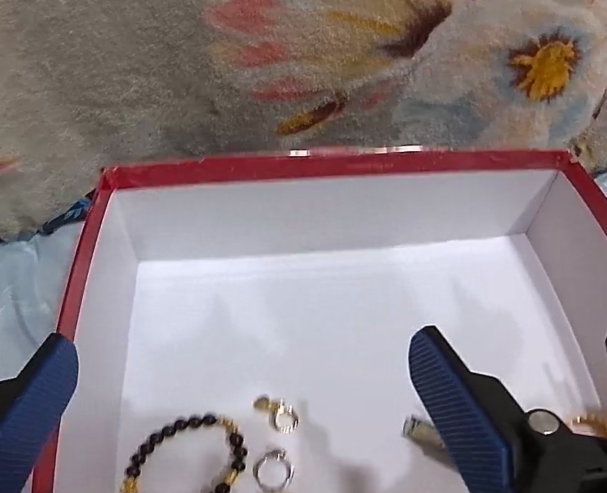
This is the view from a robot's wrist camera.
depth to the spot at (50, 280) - 29.4 cm
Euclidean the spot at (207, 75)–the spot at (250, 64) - 3.0 cm
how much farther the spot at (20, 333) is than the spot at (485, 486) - 18.9 cm
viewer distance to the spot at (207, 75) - 27.9 cm
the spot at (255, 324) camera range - 28.2 cm
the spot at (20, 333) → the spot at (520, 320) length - 35.8 cm
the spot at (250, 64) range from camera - 27.5 cm
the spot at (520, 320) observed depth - 29.4 cm
